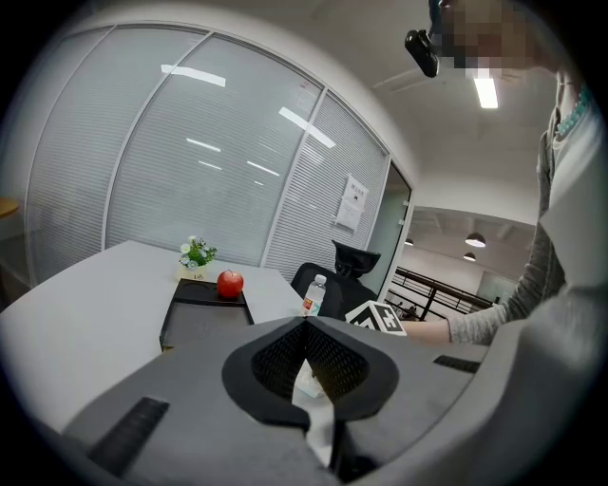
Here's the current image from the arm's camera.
Of pixel (301, 152) and pixel (206, 244), which is a longer way from the camera?
a) pixel (301, 152)
b) pixel (206, 244)
a)

Is pixel (293, 210) less than 60 centimeters away from where the picture was taken?
a) Yes
b) No
b)

Distance, pixel (272, 291) to pixel (232, 299)?
a) 65.8 centimeters
b) 32.1 centimeters
c) 15.7 centimeters
b)

Let me know the depth of pixel (232, 299).
a) 38.4 centimeters
b) 70.1 centimeters
c) 233.2 centimeters
d) 127.9 centimeters
a)

Please report the distance between the lens and pixel (272, 291).
a) 116.0 centimeters
b) 69.1 centimeters
b)

camera to pixel (173, 233) distance pls
a) 45.5 centimeters
b) 69.9 centimeters
b)

